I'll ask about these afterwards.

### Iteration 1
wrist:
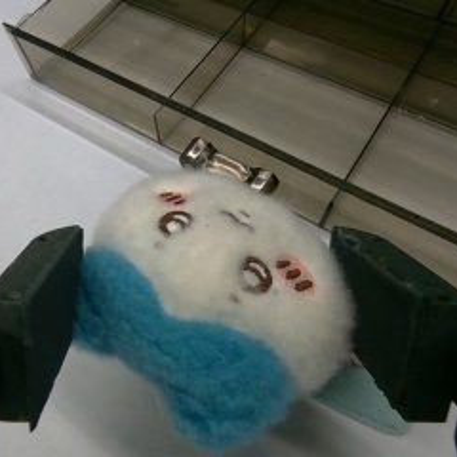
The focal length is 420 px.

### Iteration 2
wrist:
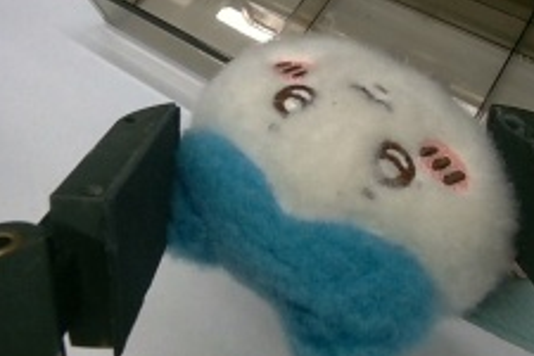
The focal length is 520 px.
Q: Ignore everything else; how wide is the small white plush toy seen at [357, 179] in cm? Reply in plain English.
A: The width across the small white plush toy seen at [357, 179] works out to 5.3 centimetres.
